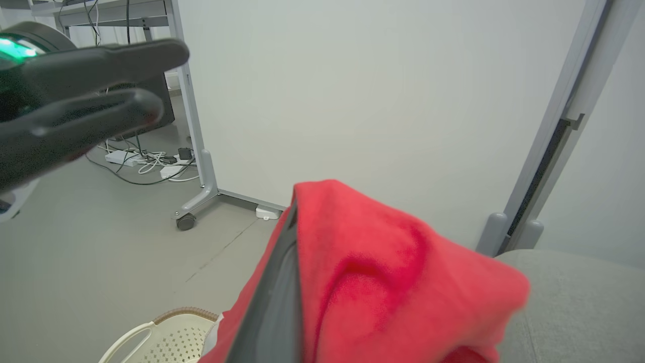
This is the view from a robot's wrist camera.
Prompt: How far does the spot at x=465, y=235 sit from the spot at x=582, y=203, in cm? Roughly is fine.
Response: It's about 26 centimeters.

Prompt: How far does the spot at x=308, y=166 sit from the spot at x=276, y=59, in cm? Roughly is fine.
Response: It's about 32 centimeters.

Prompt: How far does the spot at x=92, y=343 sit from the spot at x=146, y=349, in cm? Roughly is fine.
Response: It's about 24 centimeters.

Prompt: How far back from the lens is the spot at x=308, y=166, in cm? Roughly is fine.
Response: That's 78 centimeters.

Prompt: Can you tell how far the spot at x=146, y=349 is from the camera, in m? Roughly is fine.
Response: It's 0.43 meters away.

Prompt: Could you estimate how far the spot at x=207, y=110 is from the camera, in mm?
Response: About 843 millimeters.

